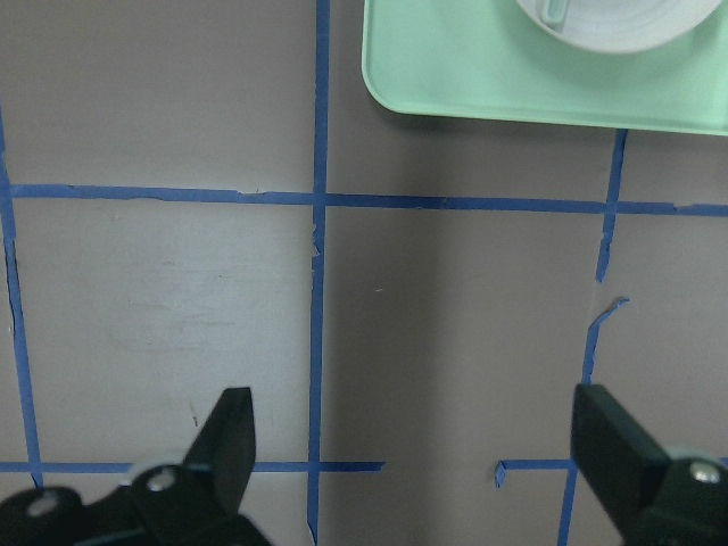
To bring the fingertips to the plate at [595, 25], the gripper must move 14.7 cm to the right, 16.8 cm up and 27.7 cm forward.
